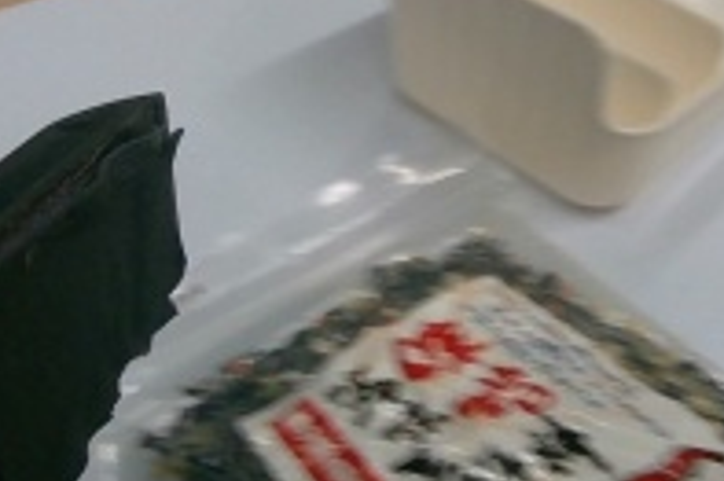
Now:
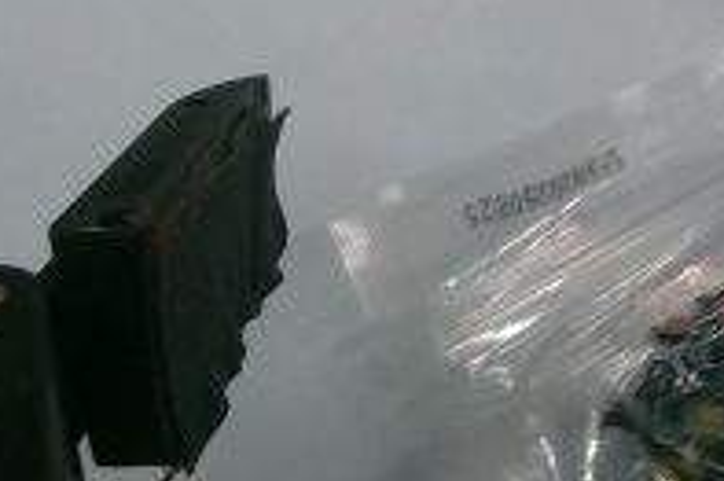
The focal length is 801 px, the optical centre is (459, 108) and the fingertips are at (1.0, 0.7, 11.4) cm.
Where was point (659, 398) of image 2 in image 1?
[177, 427]
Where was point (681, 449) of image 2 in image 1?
[179, 451]
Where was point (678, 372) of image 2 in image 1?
[190, 409]
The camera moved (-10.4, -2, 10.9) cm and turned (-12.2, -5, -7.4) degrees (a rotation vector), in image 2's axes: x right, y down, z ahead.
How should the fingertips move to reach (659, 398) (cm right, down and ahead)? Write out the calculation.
Same point in image 1: (177, 427)
Lens distortion: small
With the camera's turn undone = (177, 427) rotated by (12.2, 5, 7.4) degrees = (241, 206)
Shift in x = 241 - 659 = -418 px
Pixels from centre = 241 - 459 = -218 px
Depth = (focal length × move right - pixels from centre × move ahead) / shift = (801 × (-10.4) - (-218) × 10.9) / (-418) = (-8330.4 - (-2376.2)) / (-418) = -5954.2 / (-418) = 14.2 cm
Right of the camera = (x - centre x) × depth / focal length = (659 - 459) × 14.2 / 801 = 3.5 cm
Down from the camera = (y - centre y) × depth / focal length = (398 - 108) × 14.2 / 801 = 5.1 cm
From the fingertips = (right, down, depth) - fingertips = (3.5, 5.1, 14.2) - (1.0, 0.7, 11.4) = (2.5, 4.4, 2.8) cm
If I closed now, would that point be between the fingertips? no
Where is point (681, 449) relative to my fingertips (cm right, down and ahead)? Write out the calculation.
Same point in image 1: (179, 451)
Lens distortion: small
With the camera's turn undone = (179, 451) rotated by (12.2, 5, 7.4) degrees = (242, 227)
Shift in x = 242 - 681 = -439 px
Pixels from centre = 242 - 459 = -217 px
Depth = (focal length × move right - pixels from centre × move ahead) / shift = (801 × (-10.4) - (-217) × 10.9) / (-439) = (-8330.4 - (-2365.3)) / (-439) = -5965.1 / (-439) = 13.6 cm
Right of the camera = (x - centre x) × depth / focal length = (681 - 459) × 13.6 / 801 = 3.8 cm
Down from the camera = (y - centre y) × depth / focal length = (449 - 108) × 13.6 / 801 = 5.8 cm
From the fingertips = (right, down, depth) - fingertips = (3.8, 5.8, 13.6) - (1.0, 0.7, 11.4) = (2.8, 5.1, 2.2) cm
If I closed now, would that point be between the fingertips? no
